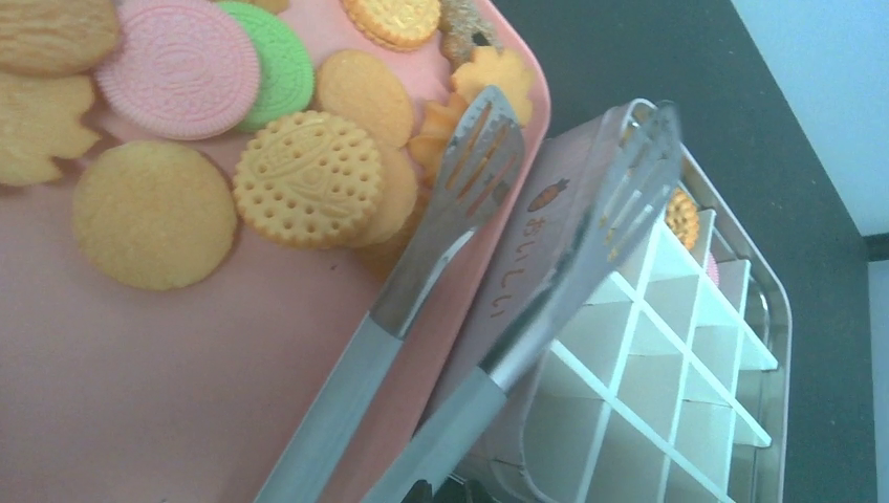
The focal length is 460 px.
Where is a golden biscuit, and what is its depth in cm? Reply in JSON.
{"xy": [155, 219], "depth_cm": 12.6}
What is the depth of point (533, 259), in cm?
17.1
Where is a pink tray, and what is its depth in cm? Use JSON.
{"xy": [161, 383], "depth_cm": 12.6}
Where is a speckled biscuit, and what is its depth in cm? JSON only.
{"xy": [309, 186], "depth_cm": 14.1}
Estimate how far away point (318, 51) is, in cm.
17.3
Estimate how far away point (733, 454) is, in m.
0.236
